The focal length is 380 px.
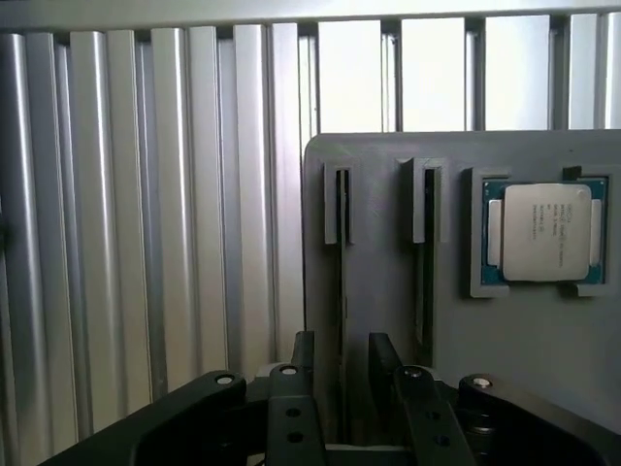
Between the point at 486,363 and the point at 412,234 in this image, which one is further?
the point at 486,363

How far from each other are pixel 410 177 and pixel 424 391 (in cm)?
9.2

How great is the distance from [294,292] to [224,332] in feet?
0.134

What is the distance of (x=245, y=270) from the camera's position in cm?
18.9

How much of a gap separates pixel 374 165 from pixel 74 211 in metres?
0.151

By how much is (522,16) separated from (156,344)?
0.787 feet

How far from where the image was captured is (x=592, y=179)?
166 mm

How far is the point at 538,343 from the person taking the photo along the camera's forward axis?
0.180 metres

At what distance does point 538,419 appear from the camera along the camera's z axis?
84 mm

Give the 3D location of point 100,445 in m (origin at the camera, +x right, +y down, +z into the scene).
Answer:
(-0.042, 0.041, 0.075)

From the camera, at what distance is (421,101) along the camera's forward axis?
0.599 feet

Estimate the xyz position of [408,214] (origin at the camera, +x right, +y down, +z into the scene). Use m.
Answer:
(0.043, -0.010, 0.168)

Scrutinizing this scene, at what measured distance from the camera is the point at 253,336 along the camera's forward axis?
7.51 inches

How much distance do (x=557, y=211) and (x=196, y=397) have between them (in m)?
0.159

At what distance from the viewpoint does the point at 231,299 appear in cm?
19.1

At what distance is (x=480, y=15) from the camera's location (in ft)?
0.590

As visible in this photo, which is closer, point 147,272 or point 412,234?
point 412,234

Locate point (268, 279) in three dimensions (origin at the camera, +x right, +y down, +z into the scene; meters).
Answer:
(-0.020, 0.021, 0.190)

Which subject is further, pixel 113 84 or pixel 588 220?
pixel 113 84

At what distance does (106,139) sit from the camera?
0.188m

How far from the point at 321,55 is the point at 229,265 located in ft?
0.365
